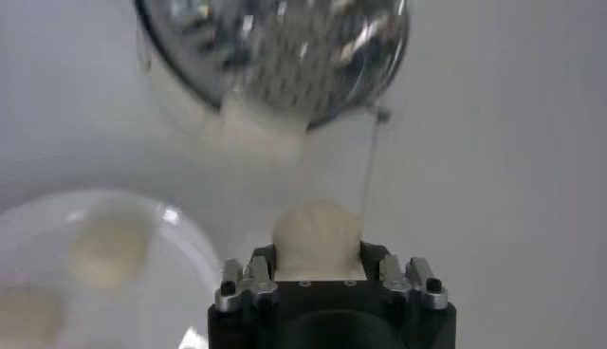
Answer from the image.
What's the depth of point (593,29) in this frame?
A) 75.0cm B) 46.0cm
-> A
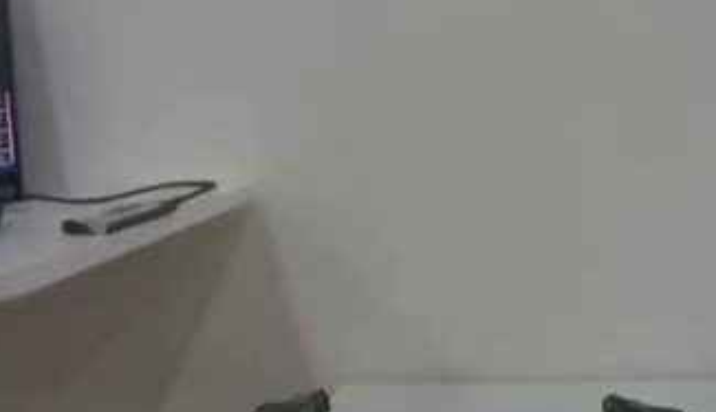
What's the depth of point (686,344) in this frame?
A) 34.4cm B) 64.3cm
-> B
